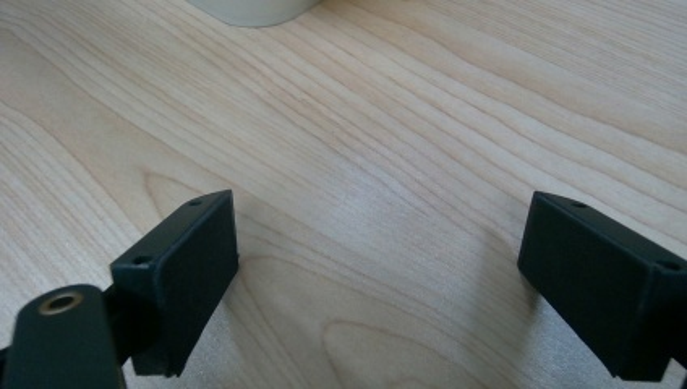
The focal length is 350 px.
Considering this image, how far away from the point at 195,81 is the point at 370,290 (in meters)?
0.102

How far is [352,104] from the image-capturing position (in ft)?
0.422

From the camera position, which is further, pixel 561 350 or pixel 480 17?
pixel 480 17

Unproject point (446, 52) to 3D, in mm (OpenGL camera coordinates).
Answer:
(42, 57, -141)

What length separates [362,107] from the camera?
12.8cm

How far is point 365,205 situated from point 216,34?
0.100m

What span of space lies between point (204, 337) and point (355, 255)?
4.6 centimetres

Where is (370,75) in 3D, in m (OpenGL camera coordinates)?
(0.010, 0.046, -0.135)

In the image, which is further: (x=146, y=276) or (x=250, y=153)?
(x=250, y=153)

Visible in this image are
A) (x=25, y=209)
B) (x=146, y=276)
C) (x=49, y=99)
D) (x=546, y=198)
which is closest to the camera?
(x=146, y=276)

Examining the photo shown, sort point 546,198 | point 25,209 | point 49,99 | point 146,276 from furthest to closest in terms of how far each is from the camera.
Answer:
point 49,99 > point 25,209 > point 546,198 > point 146,276

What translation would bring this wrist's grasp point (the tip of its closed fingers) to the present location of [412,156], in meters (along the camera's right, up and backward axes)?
(0.014, 0.019, -0.006)

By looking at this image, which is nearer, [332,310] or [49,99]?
[332,310]

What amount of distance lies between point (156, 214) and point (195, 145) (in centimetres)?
2.7

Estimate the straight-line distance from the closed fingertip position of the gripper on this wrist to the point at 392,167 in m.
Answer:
0.017

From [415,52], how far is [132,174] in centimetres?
11.4

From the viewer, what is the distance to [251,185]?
4.45 inches

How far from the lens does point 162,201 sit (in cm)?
11.1

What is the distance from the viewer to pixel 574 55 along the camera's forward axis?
0.140 meters

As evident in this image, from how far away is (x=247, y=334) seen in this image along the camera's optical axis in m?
0.092

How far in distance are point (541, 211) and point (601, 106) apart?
0.254 feet

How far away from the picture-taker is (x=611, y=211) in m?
0.108

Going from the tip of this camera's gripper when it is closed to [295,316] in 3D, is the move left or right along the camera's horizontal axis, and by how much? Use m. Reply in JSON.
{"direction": "left", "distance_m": 0.021}

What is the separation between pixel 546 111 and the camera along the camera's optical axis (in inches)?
4.99

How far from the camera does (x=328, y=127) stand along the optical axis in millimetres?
124

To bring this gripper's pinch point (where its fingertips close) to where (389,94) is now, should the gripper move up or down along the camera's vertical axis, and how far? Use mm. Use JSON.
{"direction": "up", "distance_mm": 43}

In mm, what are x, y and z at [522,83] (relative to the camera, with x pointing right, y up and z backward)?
(68, 42, -133)
